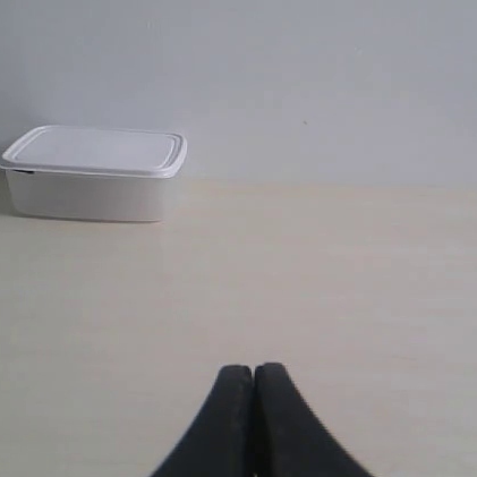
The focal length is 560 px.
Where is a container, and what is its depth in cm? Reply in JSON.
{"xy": [68, 172], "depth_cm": 57.1}
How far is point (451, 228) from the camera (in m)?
0.62
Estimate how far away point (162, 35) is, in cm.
61.8
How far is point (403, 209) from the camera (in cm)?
66.1
